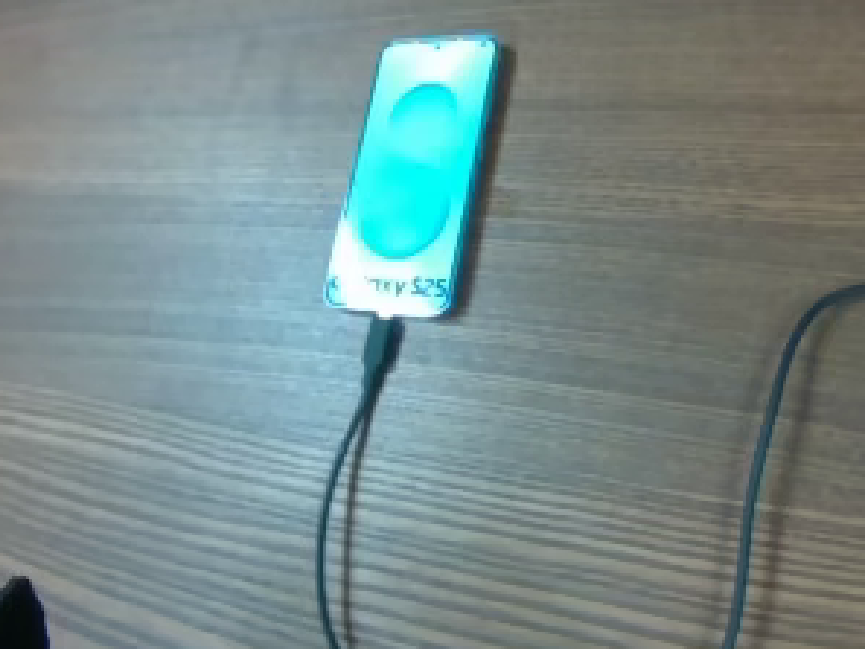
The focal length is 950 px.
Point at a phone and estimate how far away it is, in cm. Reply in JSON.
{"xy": [403, 234], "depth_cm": 45.7}
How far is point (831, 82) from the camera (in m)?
0.411
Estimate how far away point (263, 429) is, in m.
0.464
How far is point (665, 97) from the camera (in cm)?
43.9
